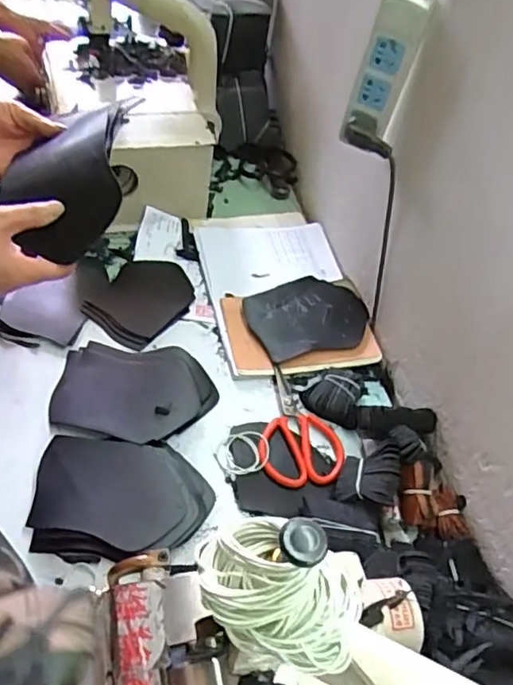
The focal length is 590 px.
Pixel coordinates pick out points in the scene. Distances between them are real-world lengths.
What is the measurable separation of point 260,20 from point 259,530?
948 millimetres

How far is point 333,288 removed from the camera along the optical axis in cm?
86.2

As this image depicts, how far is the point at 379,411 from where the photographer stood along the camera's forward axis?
722mm

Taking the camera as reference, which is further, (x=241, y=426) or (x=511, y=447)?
(x=241, y=426)

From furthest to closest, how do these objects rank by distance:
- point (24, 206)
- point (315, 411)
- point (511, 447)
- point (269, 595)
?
point (315, 411)
point (511, 447)
point (24, 206)
point (269, 595)

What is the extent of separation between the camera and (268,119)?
1050mm

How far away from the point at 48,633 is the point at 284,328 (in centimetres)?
56.2

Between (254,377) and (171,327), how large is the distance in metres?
0.132

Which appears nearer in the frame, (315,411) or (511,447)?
(511,447)

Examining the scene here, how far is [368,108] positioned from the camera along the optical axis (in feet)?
2.357

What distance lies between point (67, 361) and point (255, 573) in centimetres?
53.0

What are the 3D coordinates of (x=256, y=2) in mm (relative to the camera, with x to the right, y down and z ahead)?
(-5, -529, 993)

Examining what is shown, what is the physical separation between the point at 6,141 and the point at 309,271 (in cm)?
44.9

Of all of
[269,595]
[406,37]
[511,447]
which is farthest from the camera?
[406,37]

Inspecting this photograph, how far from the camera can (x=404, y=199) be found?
78.8 centimetres

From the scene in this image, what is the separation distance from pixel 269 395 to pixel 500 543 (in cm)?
31.5

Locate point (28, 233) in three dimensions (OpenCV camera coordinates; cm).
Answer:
(-20.8, -9.8, 53.5)

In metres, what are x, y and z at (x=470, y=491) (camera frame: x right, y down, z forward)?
(0.237, 0.168, 0.659)

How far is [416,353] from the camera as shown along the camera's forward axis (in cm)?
76.7

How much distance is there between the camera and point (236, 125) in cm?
105.3

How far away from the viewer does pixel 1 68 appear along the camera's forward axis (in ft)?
3.309

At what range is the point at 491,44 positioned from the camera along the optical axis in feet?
2.033

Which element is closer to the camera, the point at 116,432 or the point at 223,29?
the point at 116,432
